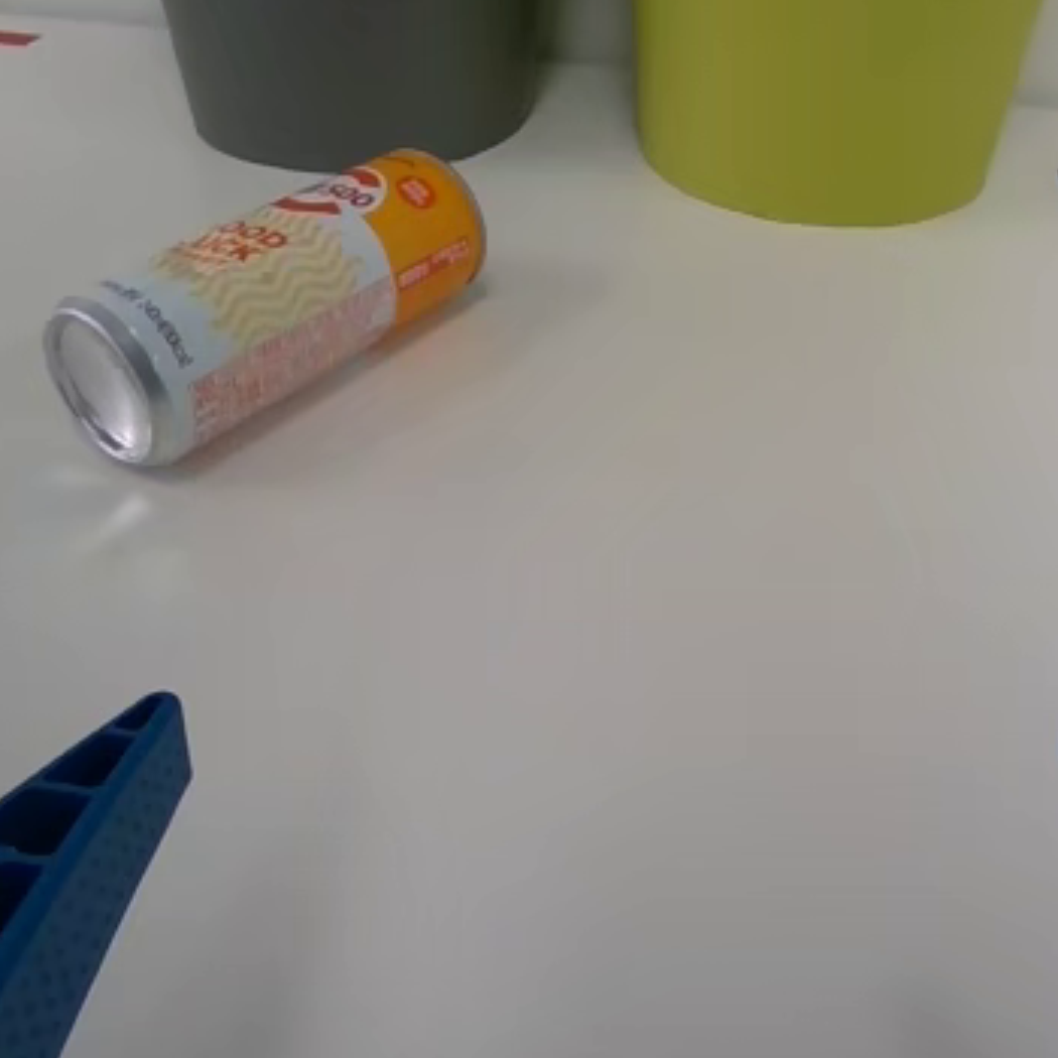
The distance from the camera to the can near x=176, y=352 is 30.9 centimeters.
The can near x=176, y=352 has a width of 5.2 centimeters.
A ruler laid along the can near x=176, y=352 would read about 13.9 centimeters.
